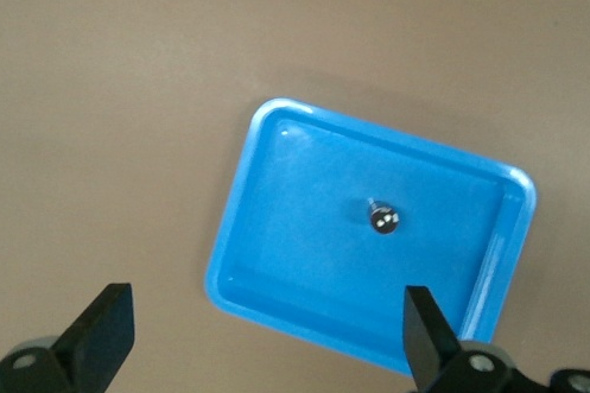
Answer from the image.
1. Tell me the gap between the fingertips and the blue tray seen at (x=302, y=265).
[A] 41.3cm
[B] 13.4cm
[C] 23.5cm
A
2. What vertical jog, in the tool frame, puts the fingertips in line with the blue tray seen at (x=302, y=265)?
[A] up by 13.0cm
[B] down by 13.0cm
B
